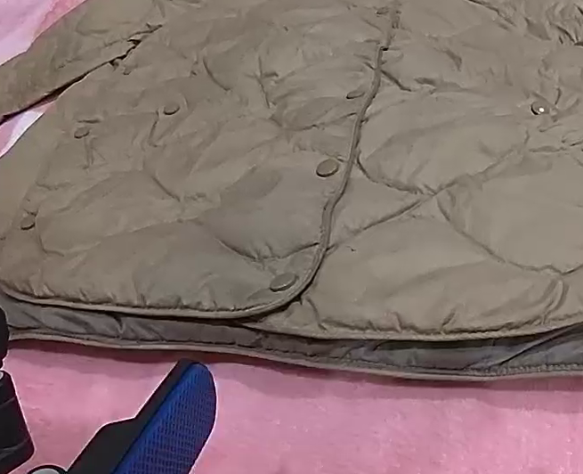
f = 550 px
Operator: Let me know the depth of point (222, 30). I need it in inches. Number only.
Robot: 19.1
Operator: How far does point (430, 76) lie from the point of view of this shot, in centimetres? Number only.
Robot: 37.2
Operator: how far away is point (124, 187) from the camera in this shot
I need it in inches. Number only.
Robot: 13.9
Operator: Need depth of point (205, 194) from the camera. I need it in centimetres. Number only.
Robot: 32.9
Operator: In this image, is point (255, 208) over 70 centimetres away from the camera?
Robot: no
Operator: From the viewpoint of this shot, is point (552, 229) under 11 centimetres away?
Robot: no
